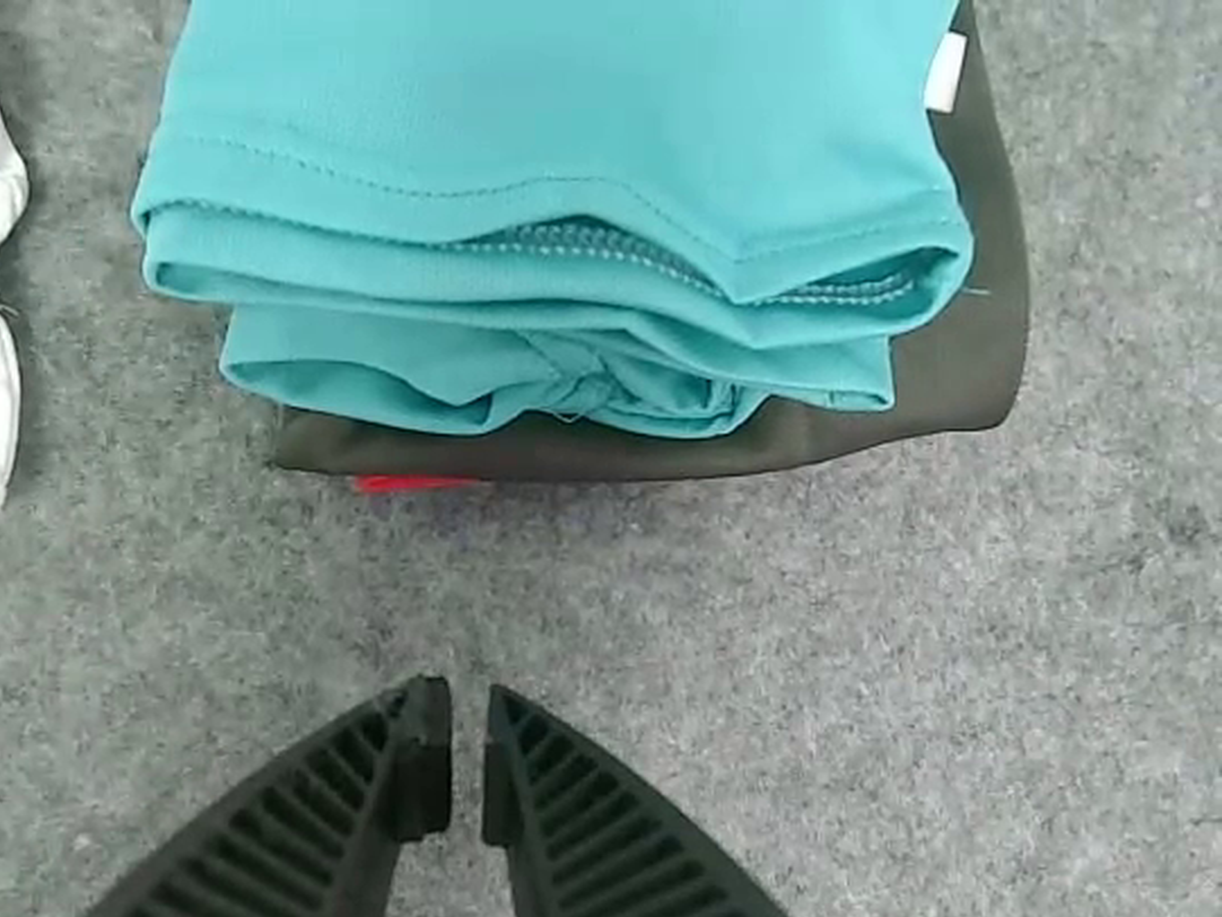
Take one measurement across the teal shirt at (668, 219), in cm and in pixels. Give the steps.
Physical span ≈ 14.3 cm
Edge pixels: (134, 219), (963, 219)
Span in pixels = 963 − 134 = 829 px
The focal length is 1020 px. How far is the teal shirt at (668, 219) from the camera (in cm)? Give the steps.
Depth = focal length × physical span / span in pixels = 1020 × 14.3 / 829 = 17.6 cm
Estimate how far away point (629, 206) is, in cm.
17.6
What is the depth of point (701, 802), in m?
0.239
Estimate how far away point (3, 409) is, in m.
0.208
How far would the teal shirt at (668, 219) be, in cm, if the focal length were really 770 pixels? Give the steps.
Depth = focal length × physical span / span in pixels = 770 × 14.3 / 829 = 13.3 cm
